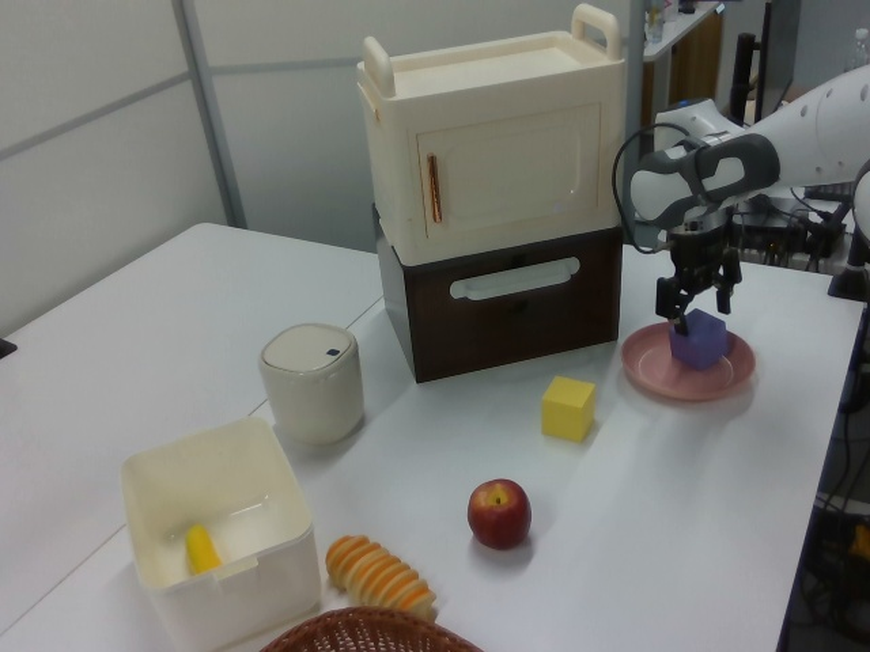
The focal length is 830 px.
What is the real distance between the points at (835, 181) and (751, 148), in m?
0.091
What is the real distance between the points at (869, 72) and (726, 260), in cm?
50.9
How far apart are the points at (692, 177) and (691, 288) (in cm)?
29.5
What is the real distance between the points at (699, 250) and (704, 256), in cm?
1.2
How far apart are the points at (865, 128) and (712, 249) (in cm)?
43.4
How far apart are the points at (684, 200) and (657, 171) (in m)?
0.055
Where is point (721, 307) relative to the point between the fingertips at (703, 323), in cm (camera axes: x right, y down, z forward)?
3.3, -2.6, 1.6
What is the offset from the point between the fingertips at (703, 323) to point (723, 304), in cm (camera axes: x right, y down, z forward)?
3.5, -3.0, 0.8
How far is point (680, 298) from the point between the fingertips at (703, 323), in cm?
7.5
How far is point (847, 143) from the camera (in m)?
0.796
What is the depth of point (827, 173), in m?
0.850
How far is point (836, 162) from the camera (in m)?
0.824
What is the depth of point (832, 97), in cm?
80.9
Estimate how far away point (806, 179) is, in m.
0.874
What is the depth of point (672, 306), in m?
1.225
